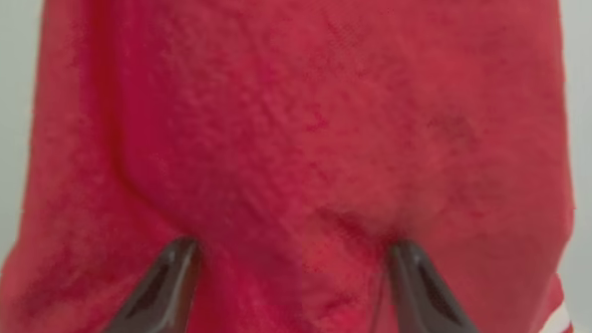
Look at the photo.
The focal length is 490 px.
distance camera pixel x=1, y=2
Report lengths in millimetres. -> 618
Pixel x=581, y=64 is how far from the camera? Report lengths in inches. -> 21.1
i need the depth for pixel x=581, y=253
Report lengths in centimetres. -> 60.9
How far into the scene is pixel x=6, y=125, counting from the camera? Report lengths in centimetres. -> 65.8
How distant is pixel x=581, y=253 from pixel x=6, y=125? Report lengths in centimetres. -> 77.2
